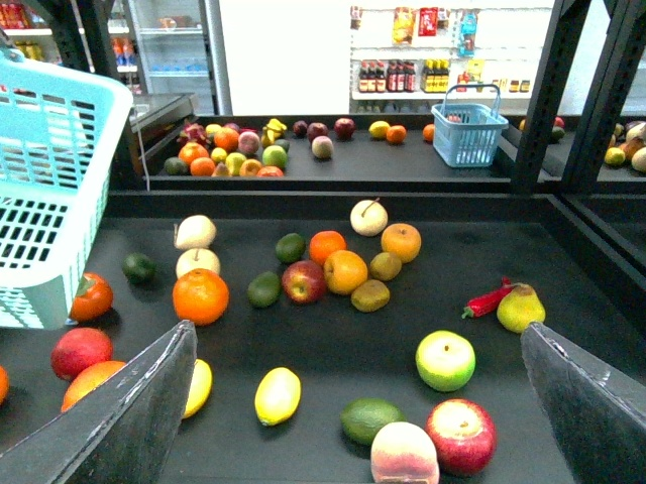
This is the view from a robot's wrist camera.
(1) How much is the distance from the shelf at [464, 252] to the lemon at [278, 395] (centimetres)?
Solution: Estimated: 56.4 centimetres.
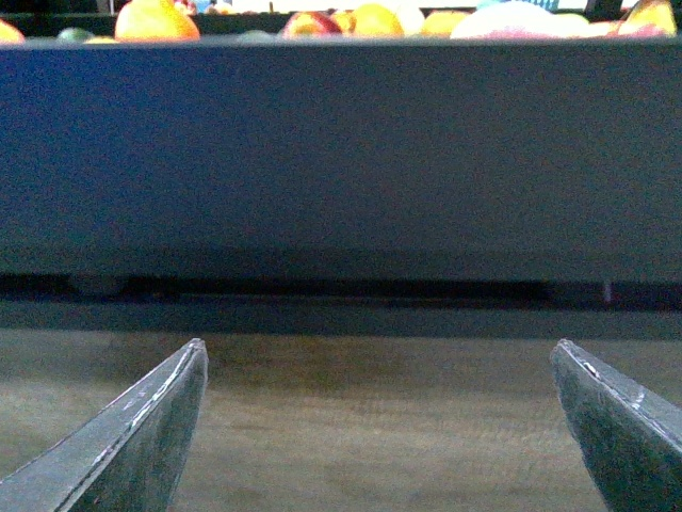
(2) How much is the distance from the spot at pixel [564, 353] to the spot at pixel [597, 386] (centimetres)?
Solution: Estimated: 1.4 centimetres.
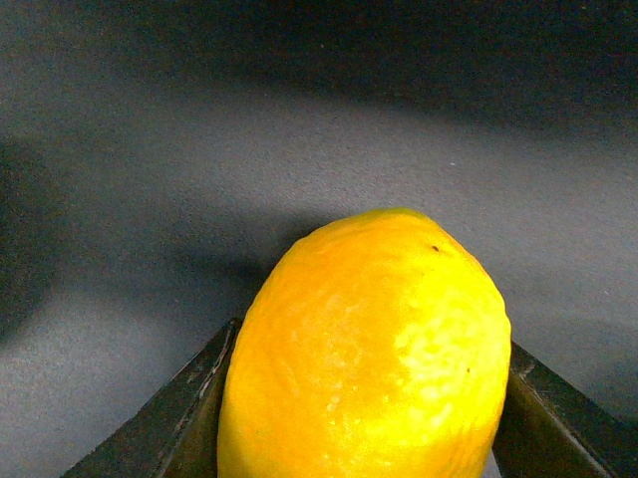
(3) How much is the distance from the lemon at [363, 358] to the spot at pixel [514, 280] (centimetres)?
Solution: Estimated: 7.5 centimetres.
